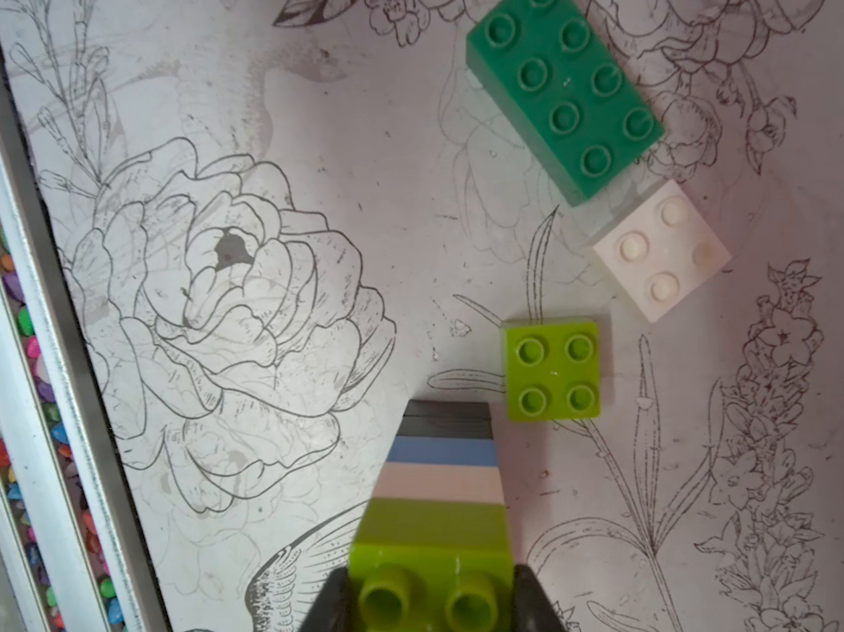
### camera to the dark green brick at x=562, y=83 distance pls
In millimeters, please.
It's 144 mm away.

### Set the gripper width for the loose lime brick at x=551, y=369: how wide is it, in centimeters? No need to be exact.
Somewhere near 3 cm.

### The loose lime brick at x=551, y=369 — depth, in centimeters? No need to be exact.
Its depth is about 16 cm.

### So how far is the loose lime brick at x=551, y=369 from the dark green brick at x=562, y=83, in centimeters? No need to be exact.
That's roughly 9 cm.

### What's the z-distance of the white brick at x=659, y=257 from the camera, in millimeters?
It's about 149 mm away.

